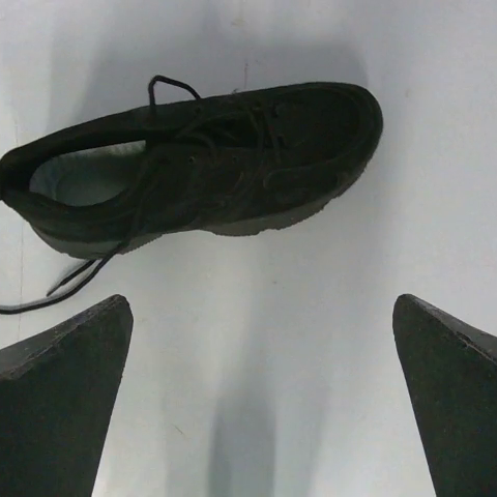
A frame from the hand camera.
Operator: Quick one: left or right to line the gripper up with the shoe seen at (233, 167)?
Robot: left
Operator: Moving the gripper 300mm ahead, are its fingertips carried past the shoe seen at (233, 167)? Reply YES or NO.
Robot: YES
